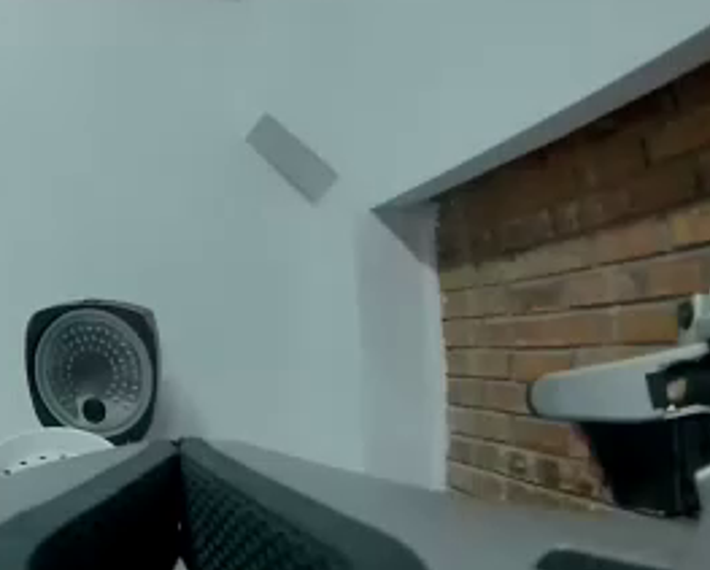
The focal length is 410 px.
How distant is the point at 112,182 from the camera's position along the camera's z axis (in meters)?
0.75

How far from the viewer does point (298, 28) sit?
89.7cm

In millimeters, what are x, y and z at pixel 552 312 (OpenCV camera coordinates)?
(336, 47, 734)

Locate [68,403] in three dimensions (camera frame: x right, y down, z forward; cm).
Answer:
(-48.6, 23.0, 58.9)

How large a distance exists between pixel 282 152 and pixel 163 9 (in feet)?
1.75

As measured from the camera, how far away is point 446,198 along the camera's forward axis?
3.065 feet

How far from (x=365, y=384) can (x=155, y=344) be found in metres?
0.43

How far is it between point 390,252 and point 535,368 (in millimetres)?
364

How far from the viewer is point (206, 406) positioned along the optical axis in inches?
32.35

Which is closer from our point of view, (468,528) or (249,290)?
(468,528)

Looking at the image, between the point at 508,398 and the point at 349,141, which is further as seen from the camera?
the point at 349,141

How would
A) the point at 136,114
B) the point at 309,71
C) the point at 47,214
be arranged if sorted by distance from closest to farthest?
1. the point at 47,214
2. the point at 136,114
3. the point at 309,71

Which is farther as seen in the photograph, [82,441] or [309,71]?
[309,71]

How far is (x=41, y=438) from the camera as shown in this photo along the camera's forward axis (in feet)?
1.67

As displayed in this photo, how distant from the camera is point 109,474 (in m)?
0.08

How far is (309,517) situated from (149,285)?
0.82 m

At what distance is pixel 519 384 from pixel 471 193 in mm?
377

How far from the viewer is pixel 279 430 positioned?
2.981 ft

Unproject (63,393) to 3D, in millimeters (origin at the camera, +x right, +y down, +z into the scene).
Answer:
(-497, 211, 587)

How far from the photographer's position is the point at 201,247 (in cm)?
85.1

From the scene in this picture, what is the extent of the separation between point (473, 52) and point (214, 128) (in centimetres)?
59.1

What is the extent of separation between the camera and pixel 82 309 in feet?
1.92

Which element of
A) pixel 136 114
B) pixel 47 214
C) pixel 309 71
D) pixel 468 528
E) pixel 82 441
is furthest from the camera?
pixel 309 71
